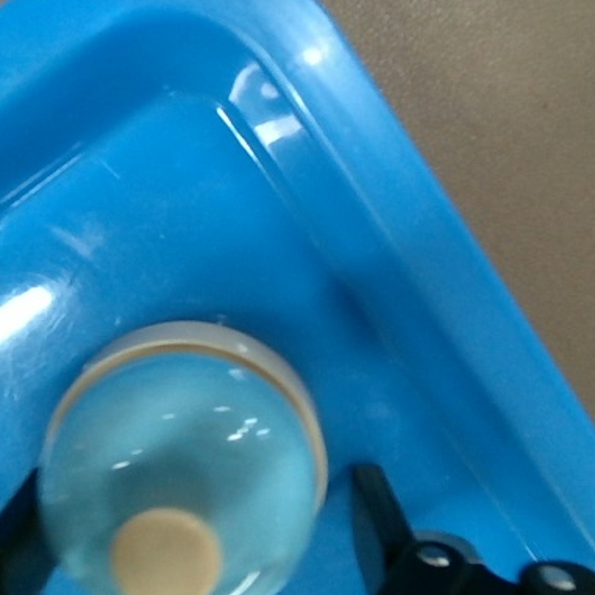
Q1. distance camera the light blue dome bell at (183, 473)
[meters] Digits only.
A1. 0.111

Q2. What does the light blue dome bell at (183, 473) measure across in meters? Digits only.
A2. 0.056

